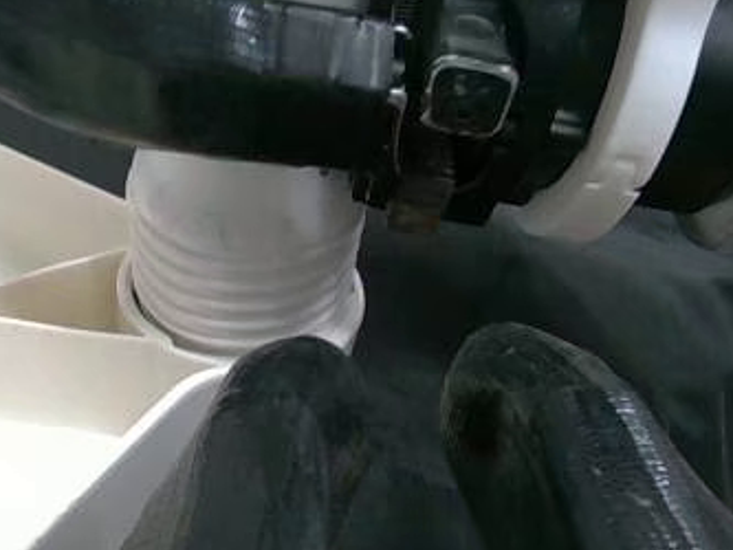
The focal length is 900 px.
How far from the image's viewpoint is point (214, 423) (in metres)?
0.077

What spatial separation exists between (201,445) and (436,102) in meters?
0.068

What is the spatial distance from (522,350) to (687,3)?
7.2cm

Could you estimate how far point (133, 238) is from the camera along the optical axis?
177 millimetres

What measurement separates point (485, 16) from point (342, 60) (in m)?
0.024

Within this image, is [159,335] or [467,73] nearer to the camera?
[467,73]

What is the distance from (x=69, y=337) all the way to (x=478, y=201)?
3.32 inches

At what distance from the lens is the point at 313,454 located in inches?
2.86

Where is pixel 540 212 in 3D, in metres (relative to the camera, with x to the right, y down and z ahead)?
(0.030, -0.011, 0.158)

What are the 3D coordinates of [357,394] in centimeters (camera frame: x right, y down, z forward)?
(-0.1, 1.2, 9.3)

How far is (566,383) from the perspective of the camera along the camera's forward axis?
3.05 inches

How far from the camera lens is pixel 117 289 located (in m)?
0.185

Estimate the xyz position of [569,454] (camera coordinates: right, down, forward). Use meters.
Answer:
(0.016, 0.014, 0.069)

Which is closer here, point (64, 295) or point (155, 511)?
point (155, 511)

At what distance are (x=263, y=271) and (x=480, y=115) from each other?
0.056 meters

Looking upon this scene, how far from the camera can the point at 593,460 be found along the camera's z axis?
2.68 inches

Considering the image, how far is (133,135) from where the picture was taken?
0.391ft

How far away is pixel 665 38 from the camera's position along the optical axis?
0.134 meters

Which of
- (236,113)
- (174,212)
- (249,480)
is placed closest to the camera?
(249,480)

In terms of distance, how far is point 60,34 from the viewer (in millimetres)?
112

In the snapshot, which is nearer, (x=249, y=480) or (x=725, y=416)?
(x=249, y=480)

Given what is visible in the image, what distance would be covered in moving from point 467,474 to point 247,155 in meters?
0.057

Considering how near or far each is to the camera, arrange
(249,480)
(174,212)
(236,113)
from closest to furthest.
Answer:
(249,480), (236,113), (174,212)
